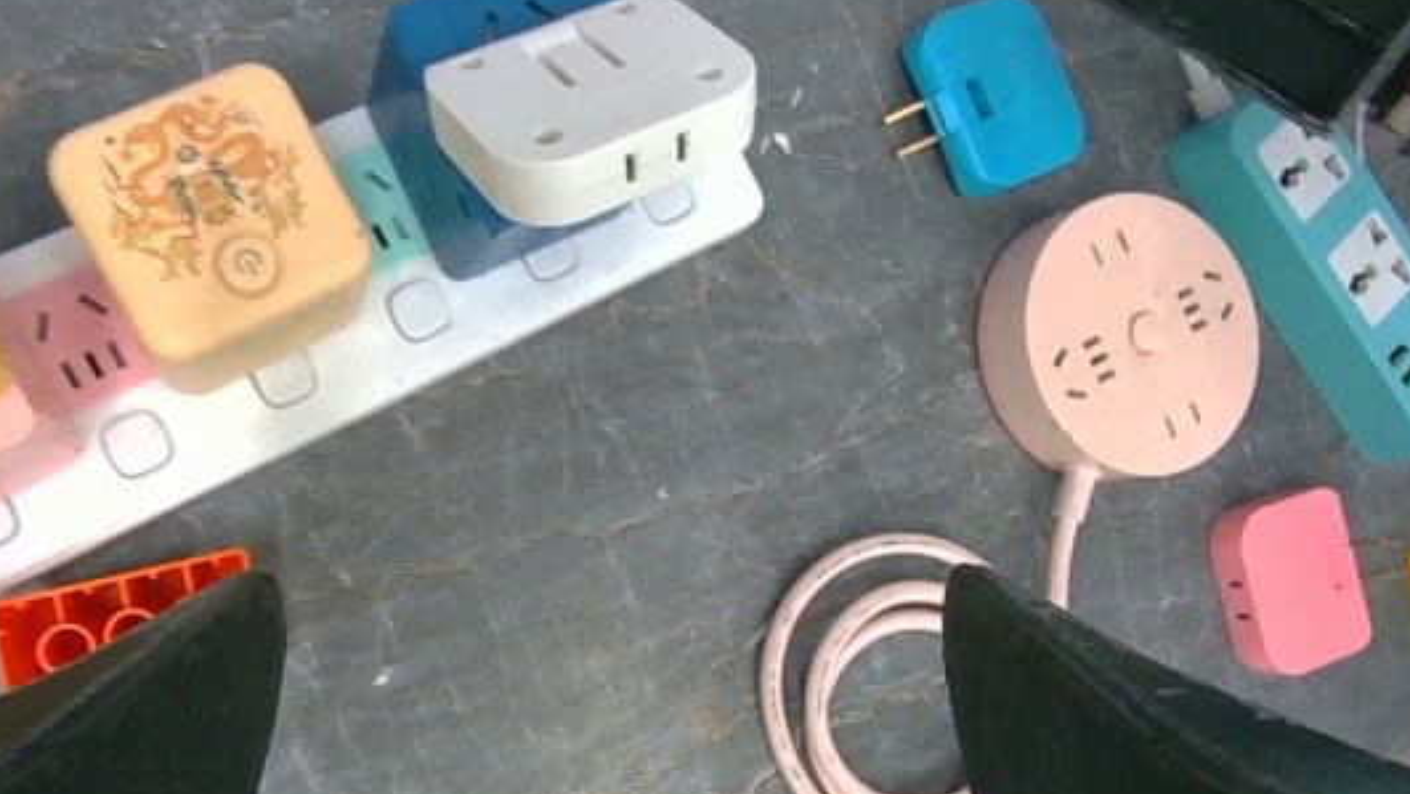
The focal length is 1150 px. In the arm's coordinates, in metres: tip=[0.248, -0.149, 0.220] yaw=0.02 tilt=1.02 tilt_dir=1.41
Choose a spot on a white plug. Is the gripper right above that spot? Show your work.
White plug: pixel (593, 107)
Going straight down, the gripper lands at: (416, 587)
Gap right in the picture: about 0.020 m
Gap up in the picture: about 0.101 m
Picture right, in the arm's axes = (cos(yaw), sin(yaw)) = (cos(0.02), sin(0.02)) = (1.000, 0.020)
Picture up, in the arm's axes = (-sin(yaw), cos(yaw)) = (-0.020, 1.000)
Move = gap right * picture right + gap up * picture up = 0.020 * (1.000, 0.020) + 0.101 * (-0.020, 1.000) = (0.018, 0.101) m
Goal = tip + move = (0.248, -0.149) + (0.018, 0.101) = (0.266, -0.048) m
Distance to move = sqrt(0.018^2 + 0.101^2) = 0.103 m
Lined up (within 0.02 m)? 0.103 >= 0.02, so no
